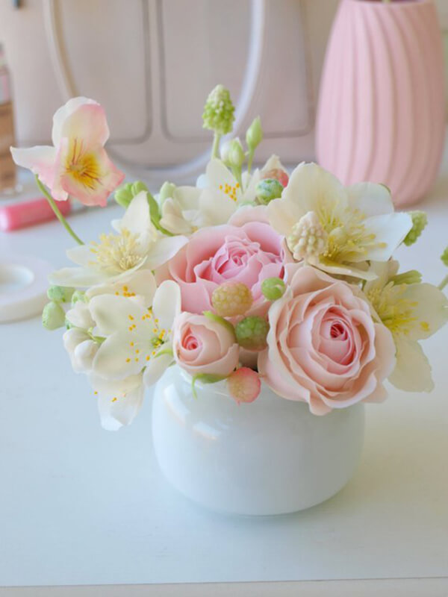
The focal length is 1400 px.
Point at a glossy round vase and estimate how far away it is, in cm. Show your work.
Position in the image: (251, 448)
Opposite edges: (152, 430), (355, 466)
Size in pixels = sqrt((355 - 152)^2 + (466 - 430)^2) = 206 px
Physical size ≈ 9.0 cm
Depth = focal length * physical size / size in pixels = 1400 * 9.0 / 206 = 61.2 cm
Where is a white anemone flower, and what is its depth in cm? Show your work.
Position in the image: (337, 222)
Opposite edges: (272, 201), (399, 244)
Size in pixels = sqrt((399 - 272)^2 + (244 - 201)^2) = 134 px
Physical size ≈ 5.5 cm
Depth = focal length * physical size / size in pixels = 1400 * 5.5 / 134 = 57.5 cm
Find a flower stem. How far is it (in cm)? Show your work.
Position in the image: (57, 211)
Opposite edges: (34, 176), (79, 244)
Size in pixels = sqrt((79 - 34)^2 + (244 - 176)^2) = 82 px
Physical size ≈ 3.5 cm
Depth = focal length * physical size / size in pixels = 1400 * 3.5 / 82 = 59.8 cm
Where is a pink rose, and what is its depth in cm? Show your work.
Position in the image: (325, 344)
Opposite edges: (288, 266), (357, 401)
Size in pixels = sqrt((357 - 288)^2 + (401 - 266)^2) = 152 px
Physical size ≈ 6.0 cm
Depth = focal length * physical size / size in pixels = 1400 * 6.0 / 152 = 55.3 cm
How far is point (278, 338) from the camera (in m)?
0.555
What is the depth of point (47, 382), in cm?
77.0
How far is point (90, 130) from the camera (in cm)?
59.3
